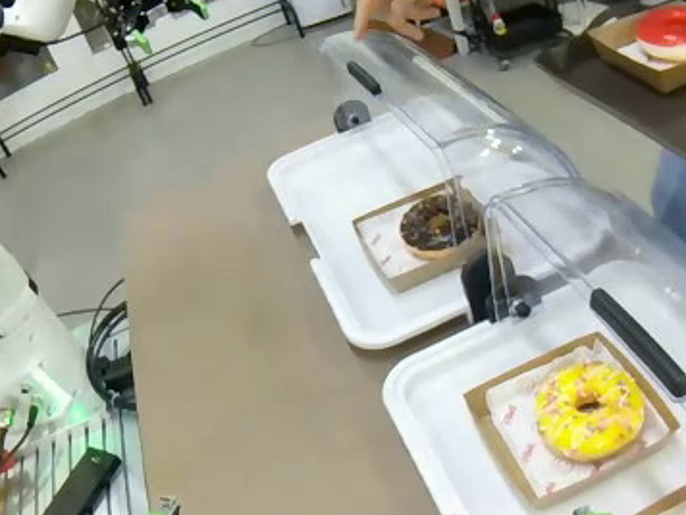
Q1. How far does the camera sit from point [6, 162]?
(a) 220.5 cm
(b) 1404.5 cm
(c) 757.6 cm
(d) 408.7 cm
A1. (d) 408.7 cm

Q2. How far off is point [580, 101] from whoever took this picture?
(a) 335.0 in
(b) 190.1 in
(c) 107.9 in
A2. (c) 107.9 in

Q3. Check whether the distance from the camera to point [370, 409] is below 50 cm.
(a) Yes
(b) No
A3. (b) No

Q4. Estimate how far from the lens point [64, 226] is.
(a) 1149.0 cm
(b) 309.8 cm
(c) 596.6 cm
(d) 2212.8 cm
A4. (b) 309.8 cm

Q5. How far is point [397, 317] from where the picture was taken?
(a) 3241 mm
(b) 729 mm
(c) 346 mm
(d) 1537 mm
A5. (b) 729 mm

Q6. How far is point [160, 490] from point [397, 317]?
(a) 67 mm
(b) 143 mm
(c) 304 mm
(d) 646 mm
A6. (c) 304 mm

